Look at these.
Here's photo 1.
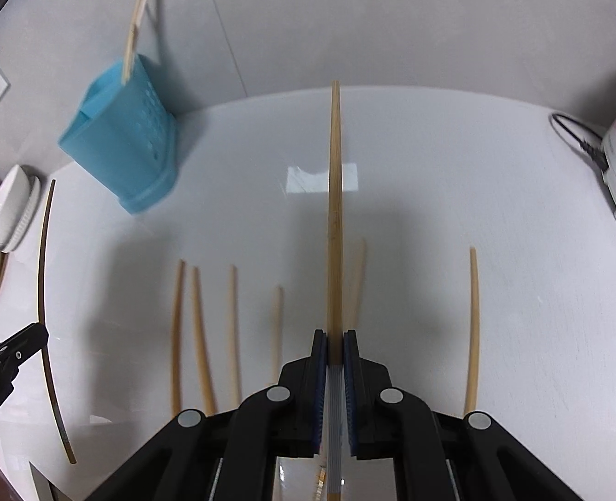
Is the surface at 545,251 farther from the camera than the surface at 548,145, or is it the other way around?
the surface at 548,145
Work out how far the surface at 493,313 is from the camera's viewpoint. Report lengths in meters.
0.186 metres
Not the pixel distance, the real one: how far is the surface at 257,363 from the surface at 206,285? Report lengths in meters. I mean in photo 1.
0.082 metres
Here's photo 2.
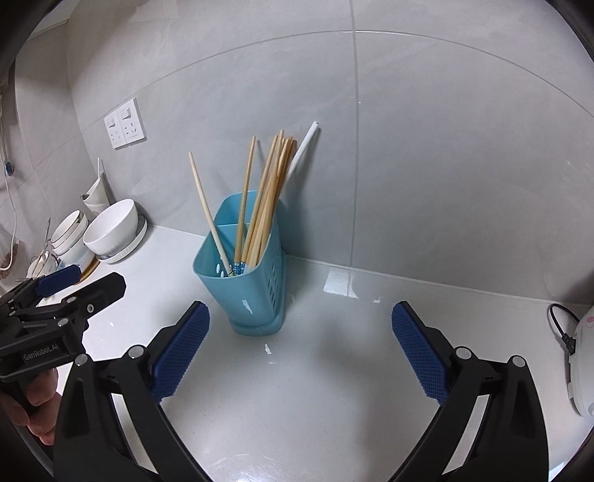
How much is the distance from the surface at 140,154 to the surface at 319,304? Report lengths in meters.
0.450 metres
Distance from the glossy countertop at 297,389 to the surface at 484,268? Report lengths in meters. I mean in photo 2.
0.318 metres
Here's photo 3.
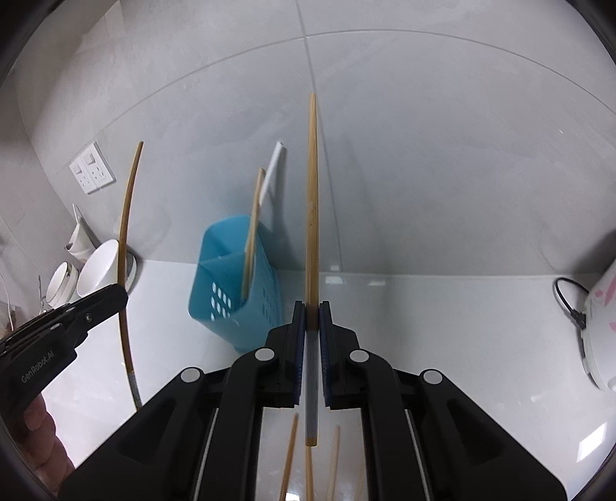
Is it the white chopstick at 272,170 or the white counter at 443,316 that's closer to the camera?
the white chopstick
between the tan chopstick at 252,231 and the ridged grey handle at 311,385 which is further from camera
the tan chopstick
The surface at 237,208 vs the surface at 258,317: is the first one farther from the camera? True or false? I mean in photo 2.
true
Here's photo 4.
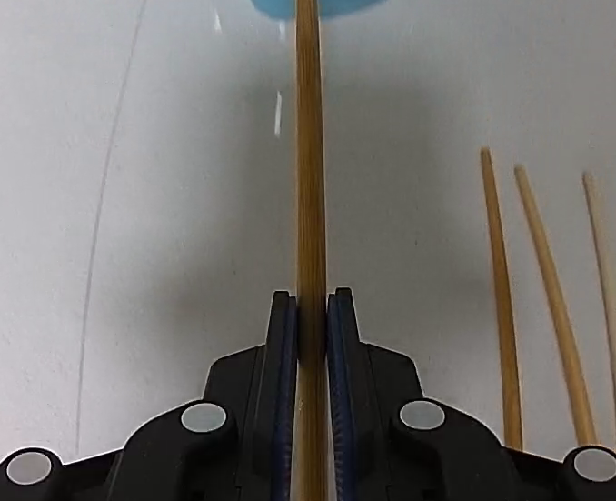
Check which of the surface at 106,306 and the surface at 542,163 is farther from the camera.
the surface at 542,163
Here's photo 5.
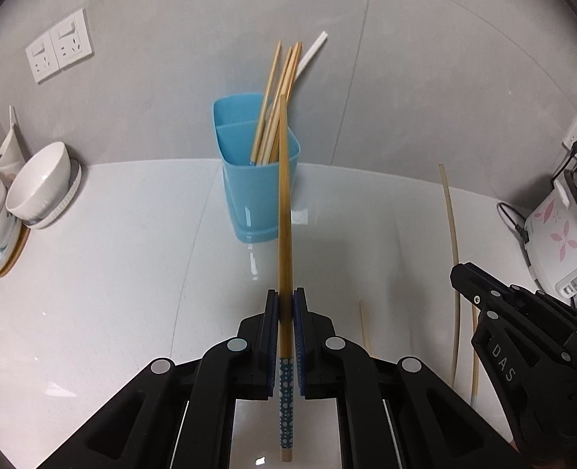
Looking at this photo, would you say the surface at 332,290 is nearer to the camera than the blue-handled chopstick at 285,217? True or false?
false
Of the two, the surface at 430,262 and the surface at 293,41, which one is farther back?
the surface at 430,262
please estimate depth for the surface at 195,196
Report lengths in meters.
0.358 metres
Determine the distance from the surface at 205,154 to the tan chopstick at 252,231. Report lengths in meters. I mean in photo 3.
0.116 metres
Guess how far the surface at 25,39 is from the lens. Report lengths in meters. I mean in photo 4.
0.248 metres
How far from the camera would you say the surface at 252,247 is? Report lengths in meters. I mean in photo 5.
0.320 metres
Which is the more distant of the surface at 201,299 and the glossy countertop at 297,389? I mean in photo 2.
the surface at 201,299
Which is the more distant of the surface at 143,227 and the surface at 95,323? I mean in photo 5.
the surface at 143,227
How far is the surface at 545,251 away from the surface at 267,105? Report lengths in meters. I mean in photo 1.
0.356 metres
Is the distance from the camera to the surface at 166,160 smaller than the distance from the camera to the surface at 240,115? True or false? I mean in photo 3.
false
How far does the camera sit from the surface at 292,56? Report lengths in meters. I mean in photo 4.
0.259 metres
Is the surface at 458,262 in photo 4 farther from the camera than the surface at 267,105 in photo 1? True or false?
false
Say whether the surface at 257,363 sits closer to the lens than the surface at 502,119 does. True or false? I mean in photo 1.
true
